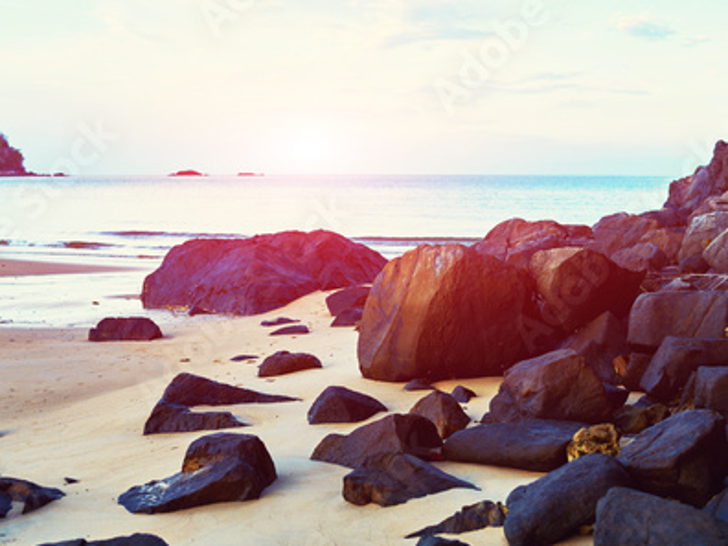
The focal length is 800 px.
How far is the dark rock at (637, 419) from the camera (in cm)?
512.5
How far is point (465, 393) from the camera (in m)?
6.607
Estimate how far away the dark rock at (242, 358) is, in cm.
1018.0
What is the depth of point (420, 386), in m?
7.135
